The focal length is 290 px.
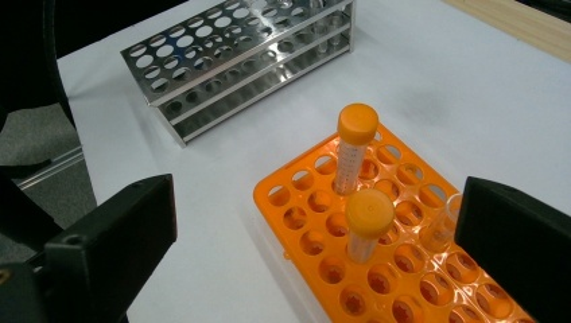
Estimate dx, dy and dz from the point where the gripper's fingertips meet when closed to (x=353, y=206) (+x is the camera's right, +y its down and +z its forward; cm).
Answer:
(2.1, 1.3, 1.5)

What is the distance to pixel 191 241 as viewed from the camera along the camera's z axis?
0.884ft

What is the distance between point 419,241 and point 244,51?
0.227m

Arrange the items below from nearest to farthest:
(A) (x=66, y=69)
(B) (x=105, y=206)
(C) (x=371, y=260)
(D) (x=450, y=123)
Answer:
(B) (x=105, y=206) → (C) (x=371, y=260) → (D) (x=450, y=123) → (A) (x=66, y=69)

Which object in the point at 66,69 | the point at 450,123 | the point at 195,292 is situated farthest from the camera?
the point at 66,69

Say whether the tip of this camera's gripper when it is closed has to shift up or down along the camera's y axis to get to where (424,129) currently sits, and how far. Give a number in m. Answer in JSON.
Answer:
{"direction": "up", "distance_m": 0.038}

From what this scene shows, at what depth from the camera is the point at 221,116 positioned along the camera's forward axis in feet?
1.076

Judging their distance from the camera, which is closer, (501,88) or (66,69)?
(501,88)

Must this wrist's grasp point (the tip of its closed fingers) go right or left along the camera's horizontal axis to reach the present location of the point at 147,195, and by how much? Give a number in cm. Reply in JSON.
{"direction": "left", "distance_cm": 4.5}

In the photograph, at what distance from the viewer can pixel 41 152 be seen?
128.6 centimetres

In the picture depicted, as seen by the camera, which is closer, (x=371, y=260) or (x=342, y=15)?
(x=371, y=260)

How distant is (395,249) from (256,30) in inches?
9.67

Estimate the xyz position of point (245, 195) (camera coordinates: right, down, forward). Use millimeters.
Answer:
(-39, 34, 287)

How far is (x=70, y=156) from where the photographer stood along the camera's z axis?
1.238 m

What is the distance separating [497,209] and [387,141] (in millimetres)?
166

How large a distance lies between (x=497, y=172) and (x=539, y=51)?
0.179 meters

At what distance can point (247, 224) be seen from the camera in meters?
0.271

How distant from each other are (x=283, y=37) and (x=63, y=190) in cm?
125.5

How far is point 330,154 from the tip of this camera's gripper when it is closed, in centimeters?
13.0

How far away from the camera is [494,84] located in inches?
12.37

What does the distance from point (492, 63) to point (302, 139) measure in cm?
23.4

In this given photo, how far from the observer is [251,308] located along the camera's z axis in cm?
23.2

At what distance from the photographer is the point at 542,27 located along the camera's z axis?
378 mm

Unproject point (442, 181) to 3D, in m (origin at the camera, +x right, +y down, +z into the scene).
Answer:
(0.115, 0.014, 0.213)

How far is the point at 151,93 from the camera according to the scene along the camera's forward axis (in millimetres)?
274

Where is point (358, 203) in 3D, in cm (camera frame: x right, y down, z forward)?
(3.2, 1.9, 12.7)

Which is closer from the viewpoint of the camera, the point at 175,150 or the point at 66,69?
the point at 175,150
